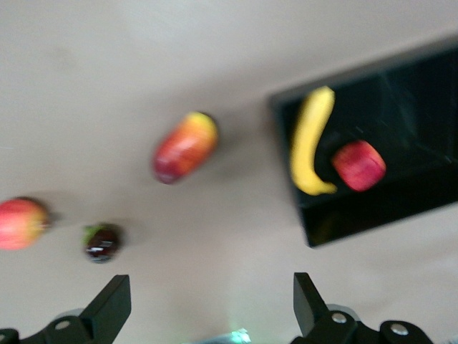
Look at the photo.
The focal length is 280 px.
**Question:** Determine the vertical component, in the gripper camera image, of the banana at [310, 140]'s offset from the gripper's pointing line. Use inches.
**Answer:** 3.6 in up

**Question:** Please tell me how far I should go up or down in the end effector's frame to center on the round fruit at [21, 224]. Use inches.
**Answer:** 1.4 in down

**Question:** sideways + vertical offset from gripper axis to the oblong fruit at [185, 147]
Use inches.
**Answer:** 2.2 in to the left and 3.2 in up

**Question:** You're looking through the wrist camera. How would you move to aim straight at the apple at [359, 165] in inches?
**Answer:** 8.6 in to the right and 2.1 in up

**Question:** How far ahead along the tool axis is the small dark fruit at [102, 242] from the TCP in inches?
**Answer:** Approx. 11.1 in

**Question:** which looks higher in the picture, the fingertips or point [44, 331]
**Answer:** The fingertips

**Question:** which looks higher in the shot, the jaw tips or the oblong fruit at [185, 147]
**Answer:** The oblong fruit at [185, 147]

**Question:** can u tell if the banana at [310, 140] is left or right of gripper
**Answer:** Right

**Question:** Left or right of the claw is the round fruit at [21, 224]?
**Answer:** Left

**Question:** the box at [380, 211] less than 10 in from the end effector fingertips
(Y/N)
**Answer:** N

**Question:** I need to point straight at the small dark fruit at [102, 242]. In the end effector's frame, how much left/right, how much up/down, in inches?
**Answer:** 7.9 in to the left and 2.9 in down

